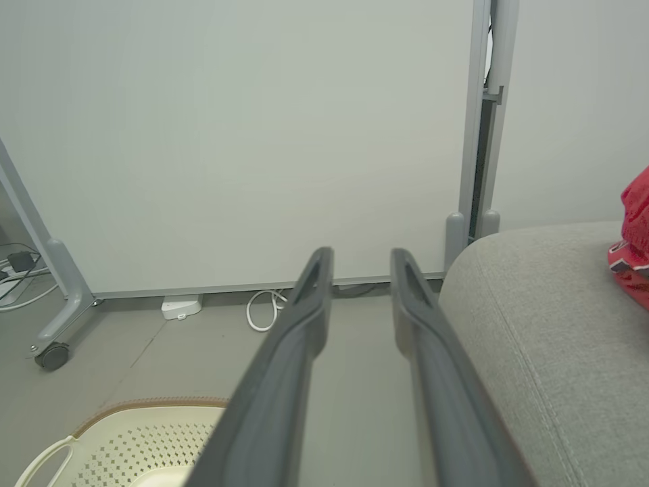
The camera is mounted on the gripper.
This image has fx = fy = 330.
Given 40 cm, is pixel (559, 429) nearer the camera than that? Yes
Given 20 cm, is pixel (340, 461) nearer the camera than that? No
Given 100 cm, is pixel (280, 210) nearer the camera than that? Yes
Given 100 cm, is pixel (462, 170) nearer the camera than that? Yes
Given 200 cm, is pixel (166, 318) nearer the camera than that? Yes
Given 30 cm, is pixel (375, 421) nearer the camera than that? No
